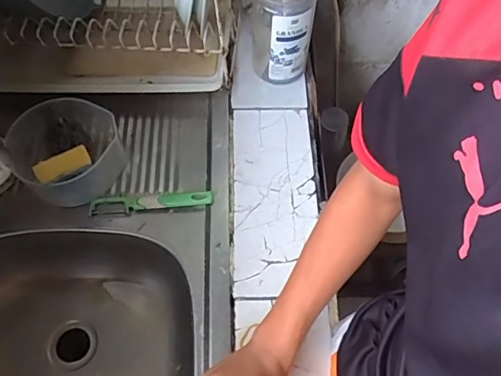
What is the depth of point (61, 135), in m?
0.624
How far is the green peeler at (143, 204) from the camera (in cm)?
66.6
